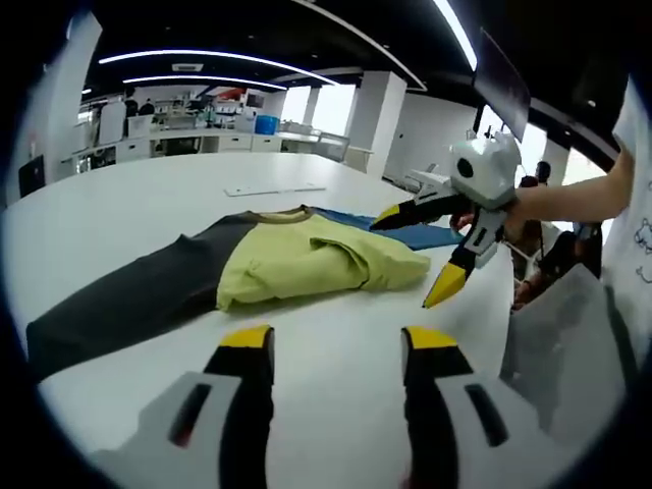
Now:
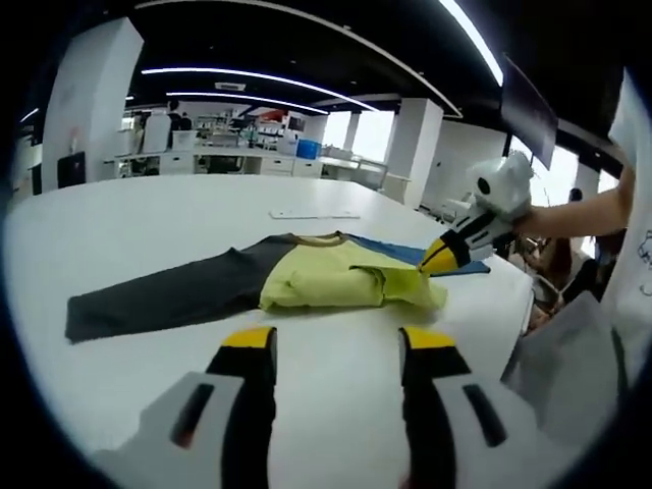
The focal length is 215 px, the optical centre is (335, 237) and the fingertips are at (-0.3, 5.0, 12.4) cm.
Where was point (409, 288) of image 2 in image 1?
[388, 266]
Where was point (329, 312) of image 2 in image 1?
[303, 302]
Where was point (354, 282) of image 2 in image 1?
[325, 264]
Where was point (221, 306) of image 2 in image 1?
[174, 311]
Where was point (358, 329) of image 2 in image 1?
[338, 318]
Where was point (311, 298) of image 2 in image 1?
[279, 288]
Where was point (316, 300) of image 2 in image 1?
[285, 289]
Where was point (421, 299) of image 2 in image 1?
[402, 276]
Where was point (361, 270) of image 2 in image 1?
[332, 249]
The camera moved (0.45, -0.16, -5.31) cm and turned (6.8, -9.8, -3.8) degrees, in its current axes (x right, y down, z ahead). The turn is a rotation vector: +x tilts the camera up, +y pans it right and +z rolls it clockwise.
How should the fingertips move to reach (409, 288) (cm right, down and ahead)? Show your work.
Same point in image 1: (388, 266)
Lens distortion: too large to triangulate
Depth by eye ~ 28.9 cm
Right of the camera ~ 10.5 cm
Down from the camera ~ 7.3 cm
From the fingertips = (right, down, depth) - fingertips = (10.5, 7.3, 28.9) - (-0.3, 5.0, 12.4) = (10.8, 2.3, 16.5) cm
Between the fingers? no
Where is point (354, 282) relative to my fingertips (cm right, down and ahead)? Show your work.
Same point in image 1: (325, 264)
Lens distortion: too large to triangulate
Depth by eye ~ 29.0 cm
Right of the camera = (x - centre x) * depth / focal length = (354 - 335) * 29.0 / 215 = 2.6 cm
Down from the camera = (y - centre y) * depth / focal length = (282 - 237) * 29.0 / 215 = 6.1 cm
From the fingertips = (right, down, depth) - fingertips = (2.6, 6.1, 29.0) - (-0.3, 5.0, 12.4) = (2.9, 1.1, 16.6) cm
Between the fingers? no
